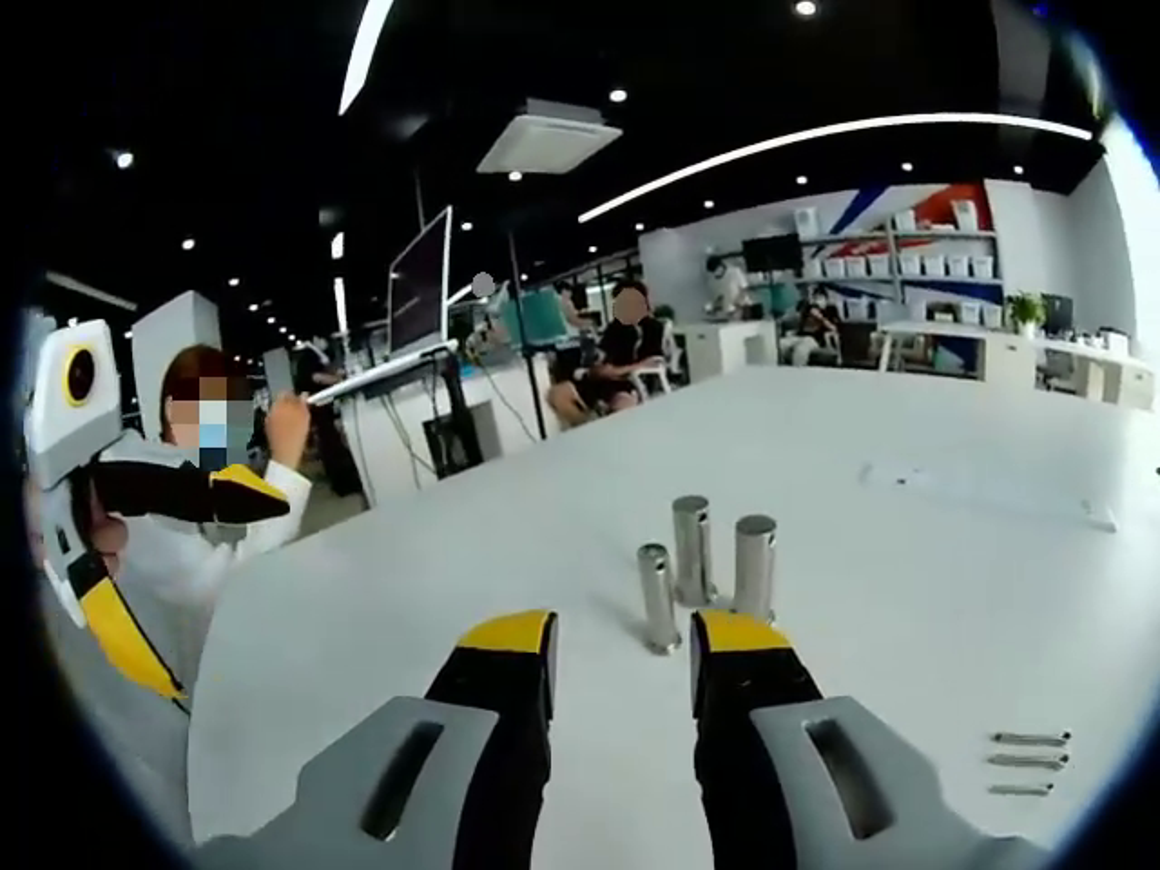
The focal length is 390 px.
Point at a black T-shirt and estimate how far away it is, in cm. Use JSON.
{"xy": [626, 345], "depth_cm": 240.6}
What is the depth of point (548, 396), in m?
2.156
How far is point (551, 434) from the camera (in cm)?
217.8
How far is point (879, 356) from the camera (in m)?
3.154
